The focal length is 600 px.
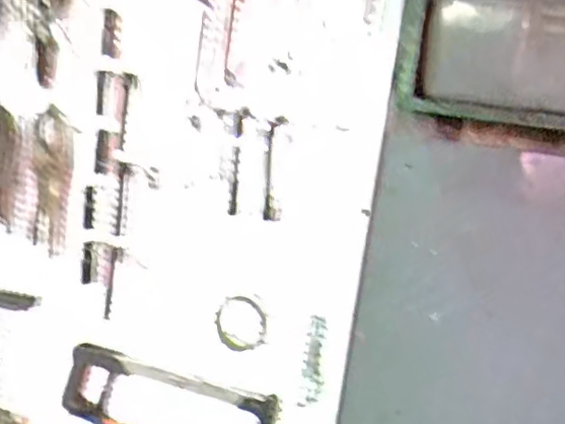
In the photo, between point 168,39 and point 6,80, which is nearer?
point 168,39

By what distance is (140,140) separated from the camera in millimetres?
997

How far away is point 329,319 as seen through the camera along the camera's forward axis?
973 mm

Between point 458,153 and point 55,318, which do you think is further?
point 55,318

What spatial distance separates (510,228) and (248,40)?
49.6cm

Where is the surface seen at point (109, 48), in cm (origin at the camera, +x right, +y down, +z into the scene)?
(-28.7, -27.1, 99.1)

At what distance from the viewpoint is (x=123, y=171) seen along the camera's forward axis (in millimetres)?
1015

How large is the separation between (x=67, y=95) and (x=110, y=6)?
0.170m

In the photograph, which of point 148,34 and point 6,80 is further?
point 6,80

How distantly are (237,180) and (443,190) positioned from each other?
327 mm

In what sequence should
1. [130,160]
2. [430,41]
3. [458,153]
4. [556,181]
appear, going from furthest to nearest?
[130,160] → [458,153] → [556,181] → [430,41]

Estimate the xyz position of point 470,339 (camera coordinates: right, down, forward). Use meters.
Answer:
(0.320, 0.217, 1.021)

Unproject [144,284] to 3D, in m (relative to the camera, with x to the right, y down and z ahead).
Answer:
(-0.239, 0.126, 1.038)

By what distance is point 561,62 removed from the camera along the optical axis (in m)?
0.705

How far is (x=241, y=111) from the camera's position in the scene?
0.911 meters

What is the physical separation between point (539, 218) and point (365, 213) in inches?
9.96

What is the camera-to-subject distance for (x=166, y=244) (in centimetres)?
101.3

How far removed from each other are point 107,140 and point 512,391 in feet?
2.652

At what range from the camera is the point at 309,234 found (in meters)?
0.950

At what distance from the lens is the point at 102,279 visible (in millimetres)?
1058

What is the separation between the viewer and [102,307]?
106.5 cm

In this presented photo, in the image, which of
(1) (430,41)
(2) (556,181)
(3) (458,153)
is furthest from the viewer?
(3) (458,153)

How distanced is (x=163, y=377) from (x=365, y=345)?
36.4cm
